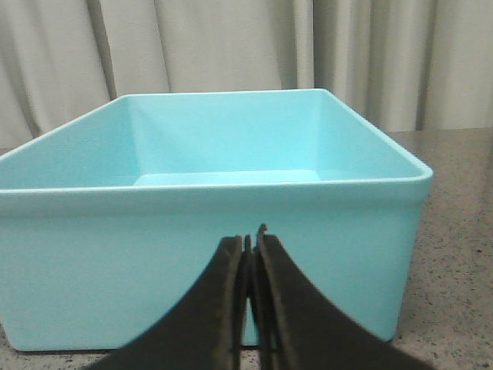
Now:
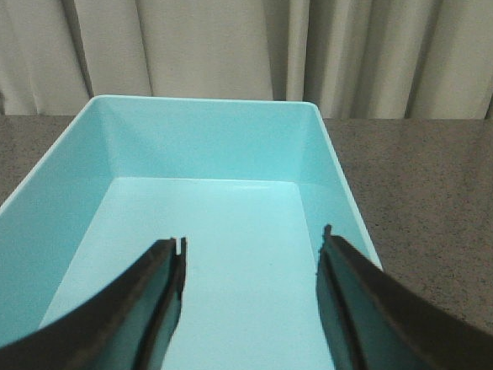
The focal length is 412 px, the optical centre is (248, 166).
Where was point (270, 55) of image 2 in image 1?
[282, 77]
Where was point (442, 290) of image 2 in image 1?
[471, 233]
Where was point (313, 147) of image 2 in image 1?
[327, 121]
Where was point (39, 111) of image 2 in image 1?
hidden
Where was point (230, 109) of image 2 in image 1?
[247, 99]
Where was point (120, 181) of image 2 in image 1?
[147, 178]
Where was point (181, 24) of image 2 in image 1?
[200, 53]
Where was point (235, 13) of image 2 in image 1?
[248, 39]
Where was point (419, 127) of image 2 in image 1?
[431, 134]
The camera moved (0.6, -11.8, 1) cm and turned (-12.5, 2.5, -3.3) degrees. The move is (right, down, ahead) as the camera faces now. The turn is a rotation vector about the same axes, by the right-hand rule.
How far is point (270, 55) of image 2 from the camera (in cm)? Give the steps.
In image 1: (282, 77)
Lens distortion: small
Corrected for the turn = (282, 77) rotated by (12.5, -2.5, 3.3) degrees = (274, -21)
Parallax in y = -21 - 55 = -76 px
Pixels from centre = -21 - 166 = -187 px
Depth = (focal length * move down - pixels from centre * move ahead) / parallax = (412 * (-11.8) - (-187) * 1) / (-76) = (-4861.6 - (-187)) / (-76) = -4674.6 / (-76) = 61.5 cm
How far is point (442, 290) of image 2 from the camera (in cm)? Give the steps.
In image 1: (471, 233)
Lens distortion: small
Corrected for the turn = (471, 233) rotated by (12.5, -2.5, 3.3) degrees = (444, 154)
Parallax in y = 154 - 290 = -136 px
Pixels from centre = 154 - 166 = -12 px
Depth = (focal length * move down - pixels from centre * move ahead) / parallax = (412 * (-11.8) - (-12) * 1) / (-136) = (-4861.6 - (-12)) / (-136) = -4849.6 / (-136) = 35.7 cm
